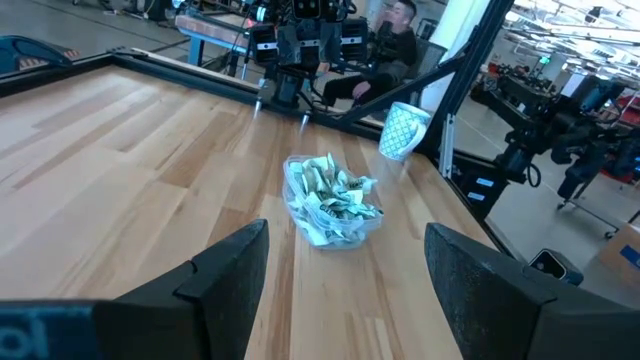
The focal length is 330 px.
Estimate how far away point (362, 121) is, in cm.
78.2
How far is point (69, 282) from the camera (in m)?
0.237
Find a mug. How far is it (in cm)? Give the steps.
Pixel: (407, 121)
Opposite edges: (391, 158), (413, 107)
Apparent span = √((413 - 391)² + (158 - 107)²) = 56 px
Physical span ≈ 11.3 cm
Depth = focal length × physical span / apparent span = 330 × 11.3 / 56 = 66.6 cm
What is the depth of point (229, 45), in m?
1.582
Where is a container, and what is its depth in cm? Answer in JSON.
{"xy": [314, 220], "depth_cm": 35.3}
